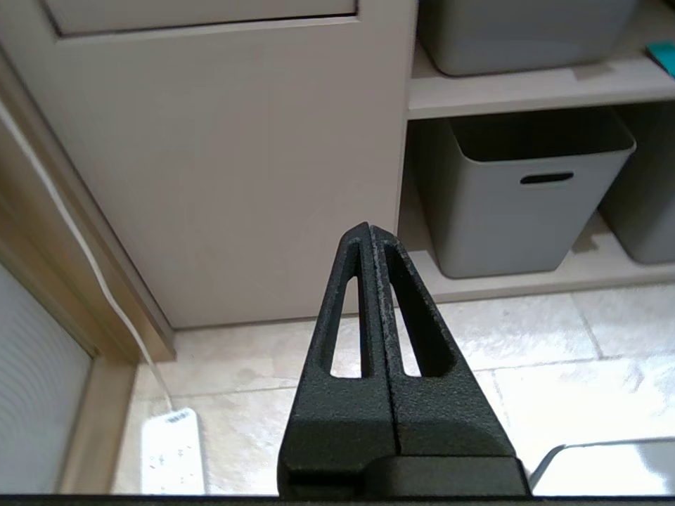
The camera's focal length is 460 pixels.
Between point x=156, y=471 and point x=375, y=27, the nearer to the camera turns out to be point x=375, y=27.
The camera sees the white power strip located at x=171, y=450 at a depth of 73.9 centimeters.
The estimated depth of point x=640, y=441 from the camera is 50.0 centimeters.
